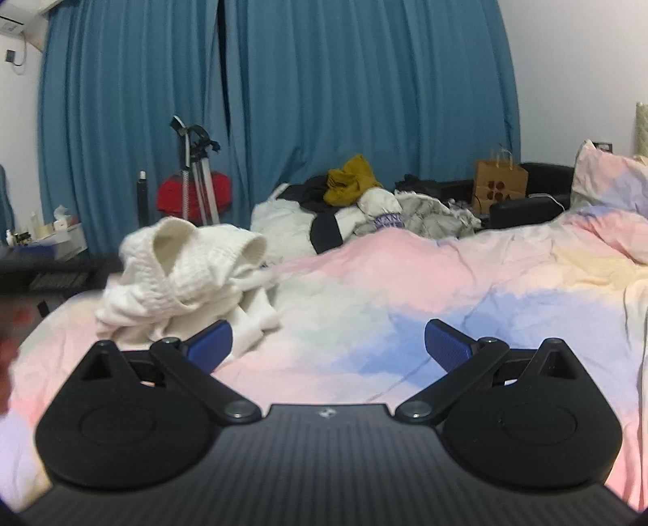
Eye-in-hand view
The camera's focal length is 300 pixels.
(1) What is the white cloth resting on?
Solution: It is resting on a bed with a soft, multicolored pastel cover.
(2) Which object, the spot at pixel (378,166) or the pastel duvet near (445,291), has more distance to the camera?
Solution: The spot at pixel (378,166)
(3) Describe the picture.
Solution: A black gripper with two blue-padded jaws faces a bed with a pastel multicolored cover and a crumpled white cloth, with a pile of clothes, a paper bag and blue curtains behind it.
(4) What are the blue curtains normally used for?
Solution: They are used to cover a window and block light or give privacy.
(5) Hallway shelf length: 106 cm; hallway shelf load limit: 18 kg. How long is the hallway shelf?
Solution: 106 cm
